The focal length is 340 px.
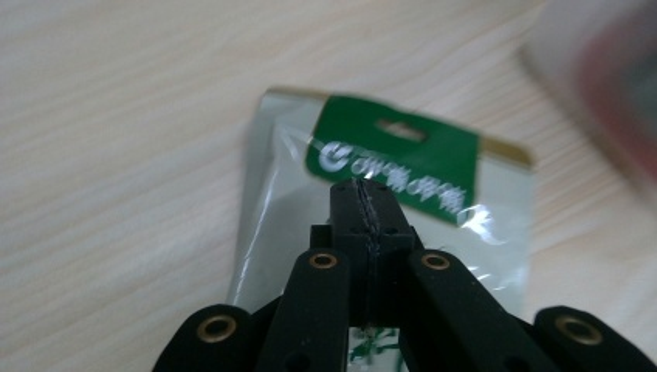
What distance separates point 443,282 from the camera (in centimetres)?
6.4

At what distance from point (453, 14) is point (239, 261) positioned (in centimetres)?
16.7

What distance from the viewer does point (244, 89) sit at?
6.47 inches

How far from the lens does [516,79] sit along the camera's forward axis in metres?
0.167

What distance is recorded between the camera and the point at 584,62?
170mm

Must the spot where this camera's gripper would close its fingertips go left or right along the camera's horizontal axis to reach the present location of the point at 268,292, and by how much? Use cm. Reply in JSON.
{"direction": "left", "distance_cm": 3.3}

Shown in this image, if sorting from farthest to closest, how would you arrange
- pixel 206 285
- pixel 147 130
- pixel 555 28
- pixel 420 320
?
pixel 555 28, pixel 147 130, pixel 206 285, pixel 420 320

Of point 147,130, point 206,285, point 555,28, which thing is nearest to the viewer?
point 206,285

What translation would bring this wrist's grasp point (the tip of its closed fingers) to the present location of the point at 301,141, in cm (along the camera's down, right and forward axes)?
(-2.6, -2.1, 3.0)

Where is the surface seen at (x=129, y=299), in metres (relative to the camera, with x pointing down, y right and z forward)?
(0.044, -0.078, 0.130)

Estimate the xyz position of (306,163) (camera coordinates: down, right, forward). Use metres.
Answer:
(-0.009, -0.009, 0.140)

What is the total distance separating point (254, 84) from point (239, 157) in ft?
0.130

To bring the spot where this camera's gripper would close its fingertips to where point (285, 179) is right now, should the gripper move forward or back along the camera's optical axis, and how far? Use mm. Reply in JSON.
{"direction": "forward", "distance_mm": 23}

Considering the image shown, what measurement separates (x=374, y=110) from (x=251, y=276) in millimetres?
88

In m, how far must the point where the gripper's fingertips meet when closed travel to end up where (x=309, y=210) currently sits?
0.029

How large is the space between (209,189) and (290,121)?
0.046 m

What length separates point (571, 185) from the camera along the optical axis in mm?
149

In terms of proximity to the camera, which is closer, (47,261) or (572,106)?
(47,261)

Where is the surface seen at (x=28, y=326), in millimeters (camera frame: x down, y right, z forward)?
(53, -114, 127)

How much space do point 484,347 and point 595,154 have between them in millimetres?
152

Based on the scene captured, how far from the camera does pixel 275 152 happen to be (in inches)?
5.56

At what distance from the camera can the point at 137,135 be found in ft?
0.509

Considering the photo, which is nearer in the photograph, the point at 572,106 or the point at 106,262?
the point at 106,262

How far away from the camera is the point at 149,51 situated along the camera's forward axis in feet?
0.562

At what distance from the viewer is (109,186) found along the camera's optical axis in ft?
0.480

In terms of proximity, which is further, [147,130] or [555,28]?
[555,28]

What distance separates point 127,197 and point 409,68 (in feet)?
0.474
